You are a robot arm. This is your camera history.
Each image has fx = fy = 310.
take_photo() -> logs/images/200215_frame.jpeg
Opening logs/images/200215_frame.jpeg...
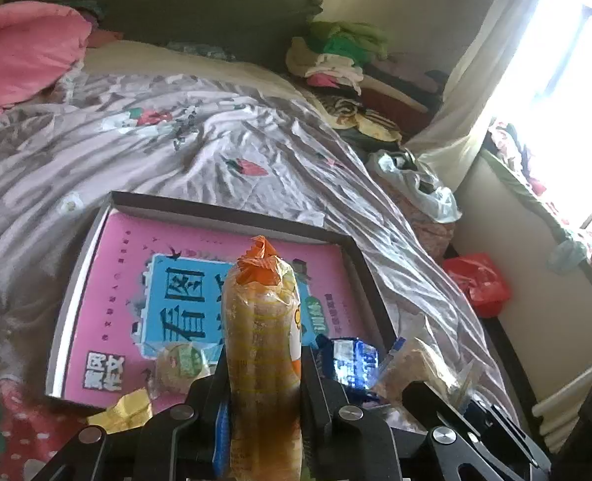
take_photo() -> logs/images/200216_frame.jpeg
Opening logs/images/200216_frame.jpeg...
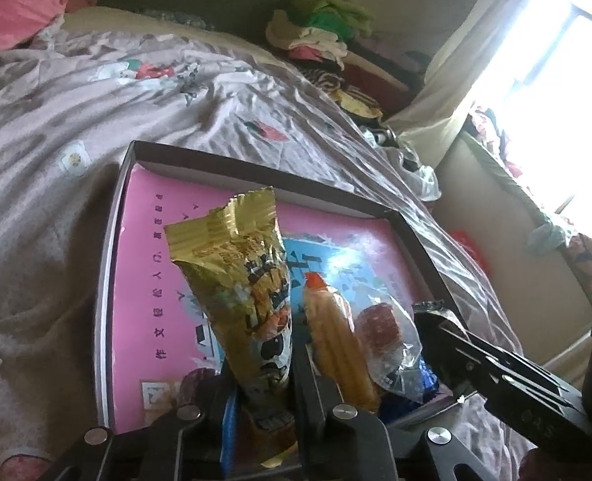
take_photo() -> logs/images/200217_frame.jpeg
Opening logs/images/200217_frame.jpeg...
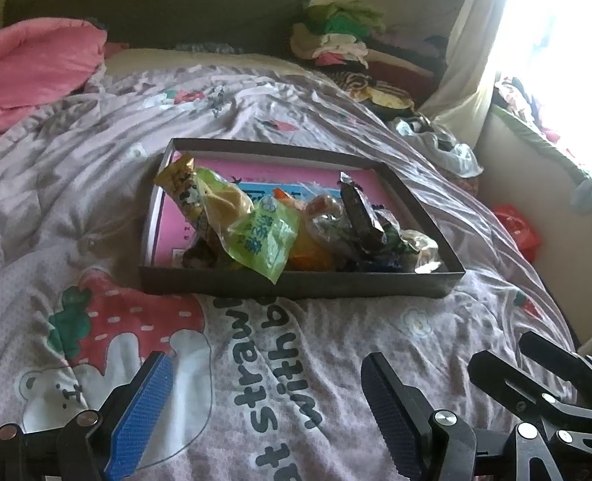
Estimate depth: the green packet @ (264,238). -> 214 mm
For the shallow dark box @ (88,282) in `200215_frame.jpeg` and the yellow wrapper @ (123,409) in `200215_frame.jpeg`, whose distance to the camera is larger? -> the shallow dark box
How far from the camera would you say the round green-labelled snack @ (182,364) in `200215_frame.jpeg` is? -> 188 mm
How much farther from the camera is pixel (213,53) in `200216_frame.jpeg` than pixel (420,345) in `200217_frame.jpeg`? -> 424 mm
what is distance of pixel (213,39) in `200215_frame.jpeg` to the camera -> 1555 mm
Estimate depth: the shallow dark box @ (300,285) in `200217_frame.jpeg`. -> 229 mm
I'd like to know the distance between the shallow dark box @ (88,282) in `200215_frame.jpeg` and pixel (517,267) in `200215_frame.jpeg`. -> 1711 mm
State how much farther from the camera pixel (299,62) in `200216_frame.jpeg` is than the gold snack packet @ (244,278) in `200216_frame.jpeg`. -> 1321 mm
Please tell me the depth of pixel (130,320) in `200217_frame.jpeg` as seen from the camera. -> 175 mm
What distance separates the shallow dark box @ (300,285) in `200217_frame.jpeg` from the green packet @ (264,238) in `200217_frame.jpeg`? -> 46 mm
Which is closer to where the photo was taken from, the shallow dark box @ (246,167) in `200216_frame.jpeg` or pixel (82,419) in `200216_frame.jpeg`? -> pixel (82,419) in `200216_frame.jpeg`
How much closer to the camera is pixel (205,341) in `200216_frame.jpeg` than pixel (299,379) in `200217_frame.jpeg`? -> 36 mm
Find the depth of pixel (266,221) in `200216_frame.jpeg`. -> 89 mm
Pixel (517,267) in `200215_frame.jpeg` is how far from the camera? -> 1288 mm
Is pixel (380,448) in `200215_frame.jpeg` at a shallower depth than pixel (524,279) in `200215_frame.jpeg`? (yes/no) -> yes
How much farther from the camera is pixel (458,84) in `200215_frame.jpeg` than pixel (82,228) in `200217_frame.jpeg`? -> 1230 mm
